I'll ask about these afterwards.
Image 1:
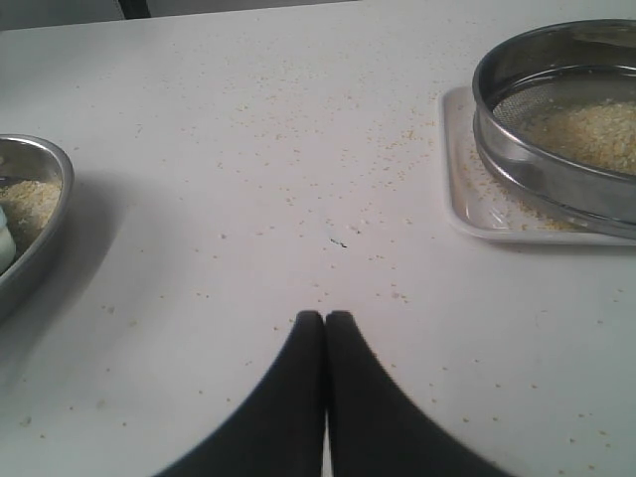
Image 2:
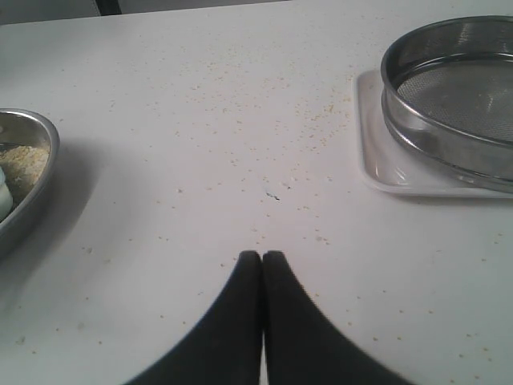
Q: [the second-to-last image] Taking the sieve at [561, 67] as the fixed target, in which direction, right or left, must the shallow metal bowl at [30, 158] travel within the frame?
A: Right
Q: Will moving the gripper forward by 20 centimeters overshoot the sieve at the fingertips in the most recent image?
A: No
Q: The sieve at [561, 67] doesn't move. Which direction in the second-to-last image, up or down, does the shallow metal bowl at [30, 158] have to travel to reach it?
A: Up
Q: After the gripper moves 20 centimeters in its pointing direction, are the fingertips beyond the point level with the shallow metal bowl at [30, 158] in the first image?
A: No
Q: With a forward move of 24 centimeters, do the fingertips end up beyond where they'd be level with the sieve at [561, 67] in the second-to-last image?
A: No
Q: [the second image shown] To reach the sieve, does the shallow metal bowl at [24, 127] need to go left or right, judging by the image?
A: Right
